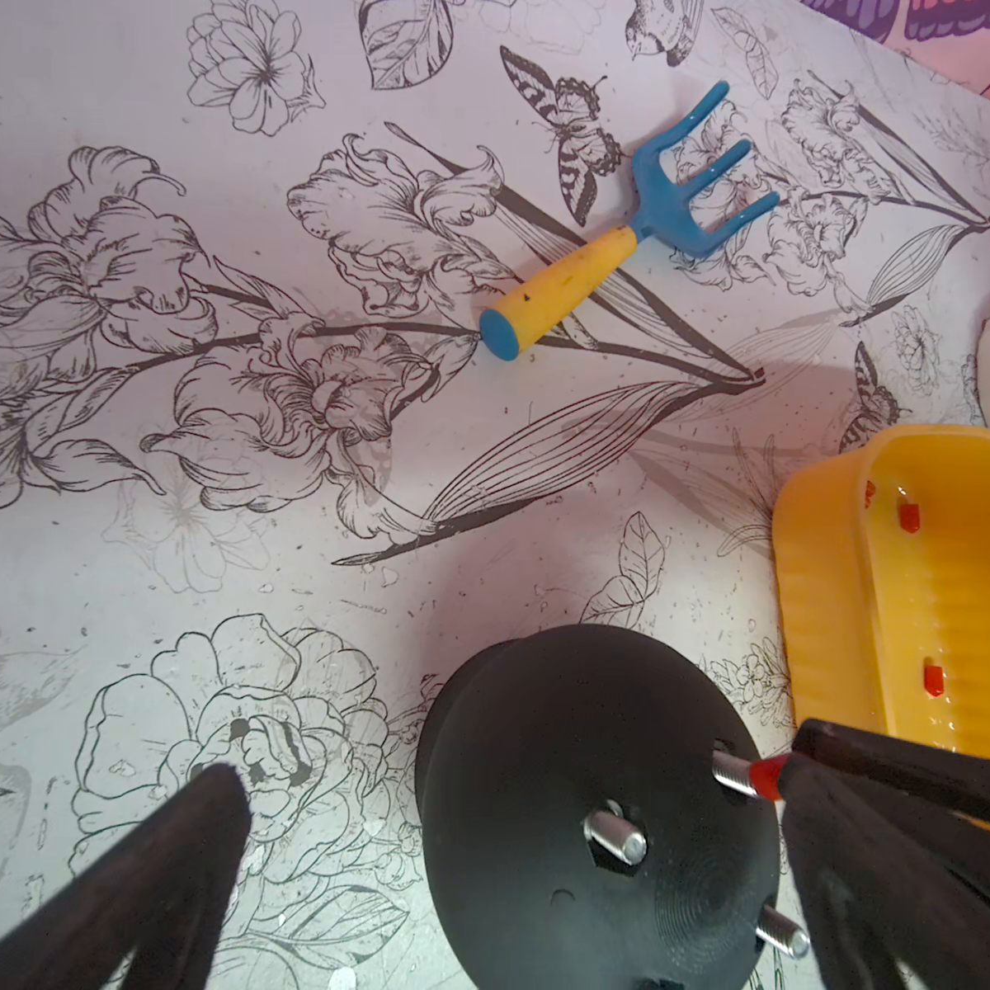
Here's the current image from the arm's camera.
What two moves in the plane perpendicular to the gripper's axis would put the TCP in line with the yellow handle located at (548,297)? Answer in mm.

Right: 14 mm and up: 44 mm

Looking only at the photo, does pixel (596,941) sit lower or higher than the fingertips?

Lower

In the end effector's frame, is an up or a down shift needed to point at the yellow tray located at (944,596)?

Down

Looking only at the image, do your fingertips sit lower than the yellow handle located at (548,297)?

Yes

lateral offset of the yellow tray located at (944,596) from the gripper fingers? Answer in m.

Right: 0.286 m

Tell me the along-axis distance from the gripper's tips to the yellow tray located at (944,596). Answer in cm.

Approx. 23.8 cm

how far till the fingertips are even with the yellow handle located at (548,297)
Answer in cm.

Approx. 20.9 cm

